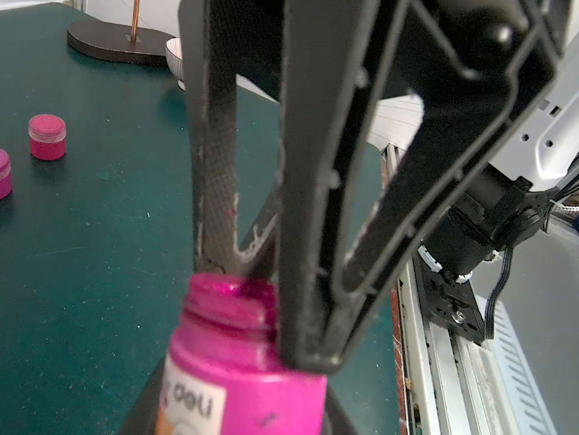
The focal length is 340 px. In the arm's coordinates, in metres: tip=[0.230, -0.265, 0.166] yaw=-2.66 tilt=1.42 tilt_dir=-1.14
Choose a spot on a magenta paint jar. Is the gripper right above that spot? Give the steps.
Magenta paint jar: at (249, 413)
Going straight down, the gripper lands at: (241, 379)
Gap right in the image ≈ -0.008 m, after correcting for the viewing angle (in raw pixels, the point is right of the landing spot)
Gap up in the image ≈ -0.021 m
Image right, in the arm's axes = (cos(yaw), sin(yaw)) = (cos(-2.66), sin(-2.66)) = (-0.886, -0.463)
Image up, in the arm's axes = (-sin(yaw), cos(yaw)) = (0.463, -0.886)
Move = gap right × image right + gap up × image up = -0.008 × (-0.886, -0.463) + (-0.021) × (0.463, -0.886) = (-0.003, 0.022) m
New position = tip + move = (0.230, -0.265) + (-0.003, 0.022) = (0.227, -0.243) m
Length of the move = √((-0.003)² + 0.022²) = 0.022 m
Lined up (within 0.02 m)? 0.022 ≥ 0.02, so no
